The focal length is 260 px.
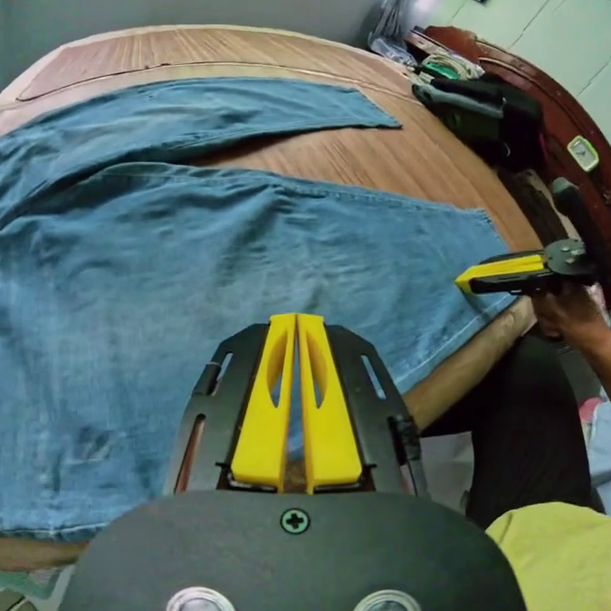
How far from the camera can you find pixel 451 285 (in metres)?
0.300

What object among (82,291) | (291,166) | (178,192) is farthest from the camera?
(291,166)

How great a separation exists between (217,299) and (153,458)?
0.428ft

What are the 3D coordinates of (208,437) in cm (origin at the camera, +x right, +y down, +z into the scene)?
(-2.8, 3.8, 6.4)

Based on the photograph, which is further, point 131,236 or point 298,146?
point 298,146

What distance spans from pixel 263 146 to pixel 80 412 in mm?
361

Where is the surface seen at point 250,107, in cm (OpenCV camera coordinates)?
(-8.8, -33.0, 34.8)

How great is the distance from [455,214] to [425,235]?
0.420 feet

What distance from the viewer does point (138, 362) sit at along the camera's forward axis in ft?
0.523

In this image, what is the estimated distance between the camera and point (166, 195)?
22.4 centimetres

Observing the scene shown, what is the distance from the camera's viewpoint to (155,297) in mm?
185

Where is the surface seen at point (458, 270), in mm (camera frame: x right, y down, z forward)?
(214, -52, 322)

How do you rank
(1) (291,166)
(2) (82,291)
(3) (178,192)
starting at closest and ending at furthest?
(2) (82,291), (3) (178,192), (1) (291,166)

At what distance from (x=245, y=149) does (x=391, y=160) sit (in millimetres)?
266

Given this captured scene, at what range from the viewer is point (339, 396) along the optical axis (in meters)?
0.082

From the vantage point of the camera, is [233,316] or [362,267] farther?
[362,267]

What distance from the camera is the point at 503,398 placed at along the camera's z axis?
1.031ft

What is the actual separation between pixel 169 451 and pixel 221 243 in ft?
0.581

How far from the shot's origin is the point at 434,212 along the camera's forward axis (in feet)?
1.194

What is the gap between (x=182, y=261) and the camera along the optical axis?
0.675 feet

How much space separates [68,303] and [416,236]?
0.391 meters

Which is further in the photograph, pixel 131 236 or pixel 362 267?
pixel 362 267

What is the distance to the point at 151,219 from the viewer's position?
21.2 centimetres
